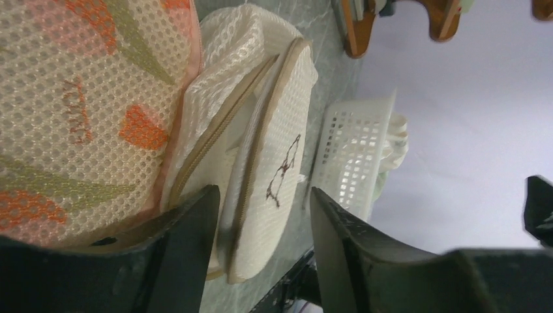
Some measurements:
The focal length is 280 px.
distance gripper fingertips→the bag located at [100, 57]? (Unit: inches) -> 3.6 inches
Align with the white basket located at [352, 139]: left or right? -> right
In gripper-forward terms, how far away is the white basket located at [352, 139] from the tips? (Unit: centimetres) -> 22.3 centimetres
